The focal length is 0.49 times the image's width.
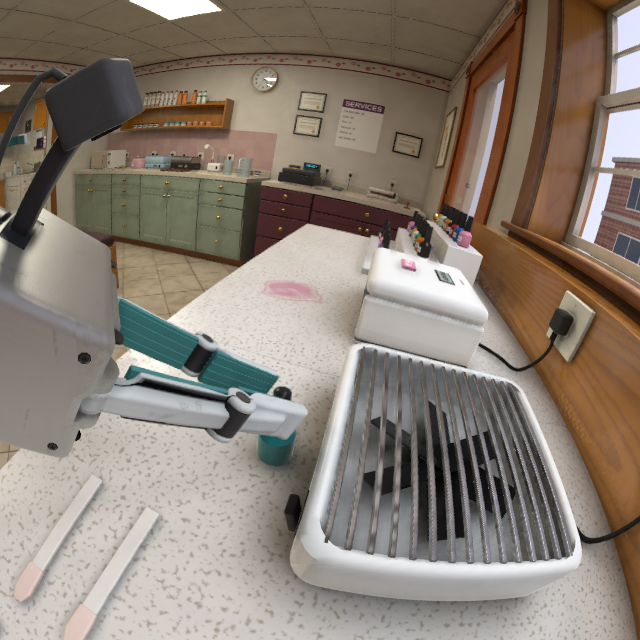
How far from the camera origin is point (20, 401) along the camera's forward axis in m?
0.061

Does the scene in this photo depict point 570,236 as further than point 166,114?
No

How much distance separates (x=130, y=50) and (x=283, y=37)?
5.807 feet

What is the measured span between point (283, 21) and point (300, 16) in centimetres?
19.8

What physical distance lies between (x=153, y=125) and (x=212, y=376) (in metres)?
4.060

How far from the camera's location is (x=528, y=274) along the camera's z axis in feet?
1.742

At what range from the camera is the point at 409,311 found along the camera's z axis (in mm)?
383

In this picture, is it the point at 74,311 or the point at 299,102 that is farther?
the point at 299,102

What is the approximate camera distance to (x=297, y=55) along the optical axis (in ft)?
7.826

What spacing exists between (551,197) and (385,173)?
2415 millimetres

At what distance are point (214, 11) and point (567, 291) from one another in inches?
110.13

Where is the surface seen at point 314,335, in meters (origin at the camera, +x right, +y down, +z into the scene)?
(-0.007, 0.021, 0.419)

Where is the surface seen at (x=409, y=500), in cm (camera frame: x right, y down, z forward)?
(6.9, 13.9, 20.5)

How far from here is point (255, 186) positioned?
2.757 meters

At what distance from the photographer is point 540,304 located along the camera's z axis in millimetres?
467

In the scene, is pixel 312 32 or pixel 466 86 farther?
pixel 312 32

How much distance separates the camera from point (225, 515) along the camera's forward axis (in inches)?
7.18

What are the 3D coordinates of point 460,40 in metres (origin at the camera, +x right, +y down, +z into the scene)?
(0.996, -1.980, 1.403)

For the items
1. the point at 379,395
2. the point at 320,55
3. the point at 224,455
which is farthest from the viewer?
the point at 320,55

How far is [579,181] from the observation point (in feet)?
2.025

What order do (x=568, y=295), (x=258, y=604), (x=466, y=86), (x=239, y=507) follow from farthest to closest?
(x=466, y=86), (x=568, y=295), (x=239, y=507), (x=258, y=604)

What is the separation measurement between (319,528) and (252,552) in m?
0.069

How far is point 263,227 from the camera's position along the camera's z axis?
270.7cm
